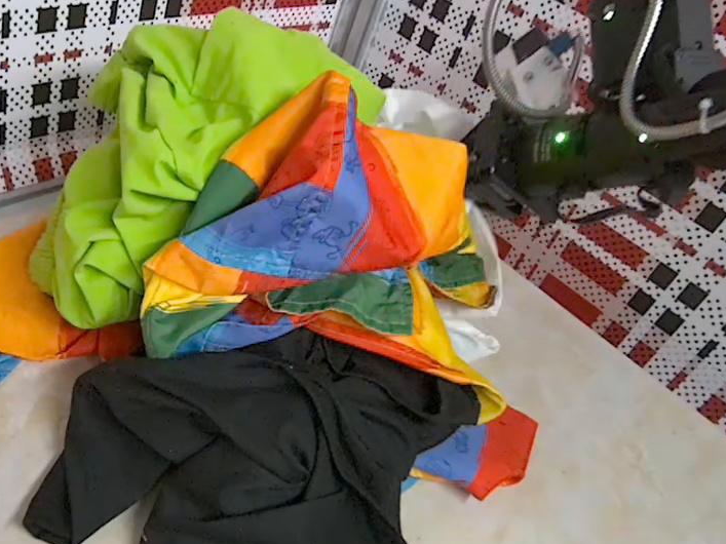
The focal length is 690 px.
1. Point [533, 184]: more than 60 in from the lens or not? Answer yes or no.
No
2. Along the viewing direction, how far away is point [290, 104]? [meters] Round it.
0.47 m
